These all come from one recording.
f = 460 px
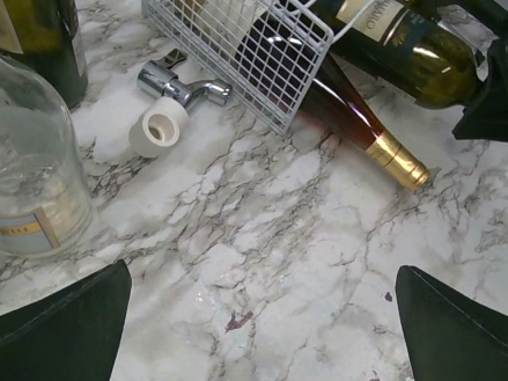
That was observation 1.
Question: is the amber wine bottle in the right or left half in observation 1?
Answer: right

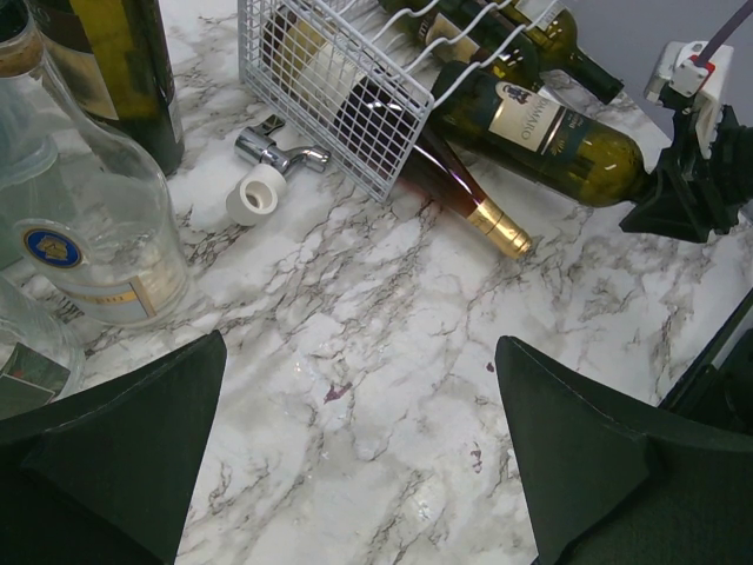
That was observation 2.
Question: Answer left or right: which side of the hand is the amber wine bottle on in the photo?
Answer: right

